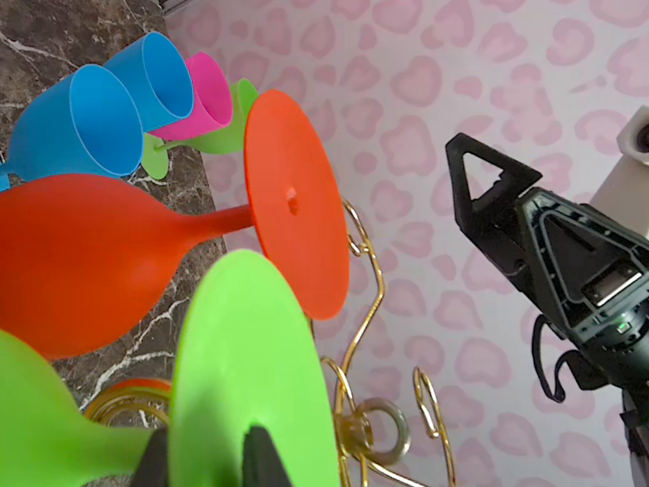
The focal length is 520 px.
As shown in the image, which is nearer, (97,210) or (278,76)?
(97,210)

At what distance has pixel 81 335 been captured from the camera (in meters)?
0.20

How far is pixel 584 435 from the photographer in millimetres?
841

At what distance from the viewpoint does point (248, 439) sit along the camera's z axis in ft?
0.30

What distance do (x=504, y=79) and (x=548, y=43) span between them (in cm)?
6.7

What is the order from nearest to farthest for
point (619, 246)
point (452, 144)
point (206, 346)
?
point (206, 346) < point (619, 246) < point (452, 144)

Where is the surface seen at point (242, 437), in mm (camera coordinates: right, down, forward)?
(-17, 34, 102)

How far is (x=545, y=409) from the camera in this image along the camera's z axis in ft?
2.78

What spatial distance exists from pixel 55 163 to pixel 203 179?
486 mm

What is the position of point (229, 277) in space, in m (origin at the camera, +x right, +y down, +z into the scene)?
(-0.021, 0.007, 0.110)

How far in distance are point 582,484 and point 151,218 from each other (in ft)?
2.71

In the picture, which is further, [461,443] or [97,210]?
[461,443]

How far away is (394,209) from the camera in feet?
2.80

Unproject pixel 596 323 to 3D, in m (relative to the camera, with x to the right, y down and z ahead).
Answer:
(0.156, 0.040, 0.365)

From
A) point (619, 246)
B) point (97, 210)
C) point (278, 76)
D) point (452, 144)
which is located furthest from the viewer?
point (278, 76)

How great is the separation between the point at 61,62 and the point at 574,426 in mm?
819

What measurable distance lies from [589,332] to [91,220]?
0.31 m

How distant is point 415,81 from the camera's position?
0.81 meters

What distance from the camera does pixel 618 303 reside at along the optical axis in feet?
1.16

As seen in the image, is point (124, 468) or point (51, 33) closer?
point (124, 468)

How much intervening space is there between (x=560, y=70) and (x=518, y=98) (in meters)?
0.06

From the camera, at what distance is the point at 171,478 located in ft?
0.26

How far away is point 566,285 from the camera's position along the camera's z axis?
0.35 m
